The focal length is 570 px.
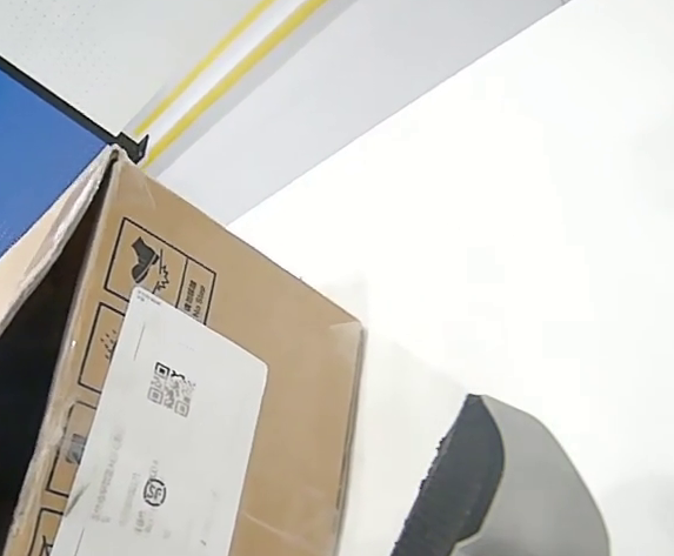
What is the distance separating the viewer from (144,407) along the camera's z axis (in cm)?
19.8

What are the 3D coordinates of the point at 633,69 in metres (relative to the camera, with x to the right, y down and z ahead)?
(0.127, -0.088, 0.294)

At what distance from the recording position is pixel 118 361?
19.5cm

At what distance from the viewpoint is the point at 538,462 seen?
0.275 feet

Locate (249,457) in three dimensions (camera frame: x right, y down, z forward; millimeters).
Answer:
(-35, 77, 231)

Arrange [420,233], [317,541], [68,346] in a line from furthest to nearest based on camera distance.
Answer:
[420,233] > [317,541] > [68,346]

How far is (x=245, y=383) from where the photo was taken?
0.240 metres

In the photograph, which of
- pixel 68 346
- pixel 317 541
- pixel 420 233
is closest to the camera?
pixel 68 346

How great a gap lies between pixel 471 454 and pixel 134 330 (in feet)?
0.493

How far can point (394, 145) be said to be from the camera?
38.1 centimetres

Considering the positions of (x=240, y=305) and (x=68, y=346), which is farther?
(x=240, y=305)

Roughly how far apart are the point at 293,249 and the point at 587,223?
0.183 meters

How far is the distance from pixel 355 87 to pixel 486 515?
1.611m

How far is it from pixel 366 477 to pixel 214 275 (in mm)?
121

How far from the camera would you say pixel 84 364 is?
0.602 feet

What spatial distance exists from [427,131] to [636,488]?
0.228 m

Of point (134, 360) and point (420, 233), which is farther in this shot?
point (420, 233)

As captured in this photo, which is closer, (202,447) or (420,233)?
(202,447)

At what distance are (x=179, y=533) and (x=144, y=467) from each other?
2.9 centimetres

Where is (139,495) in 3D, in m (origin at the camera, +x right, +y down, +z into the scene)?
(-0.069, 0.079, 0.186)

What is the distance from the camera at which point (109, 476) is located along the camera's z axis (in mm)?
179

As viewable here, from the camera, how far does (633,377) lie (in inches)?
8.87

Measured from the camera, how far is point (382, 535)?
0.252 m
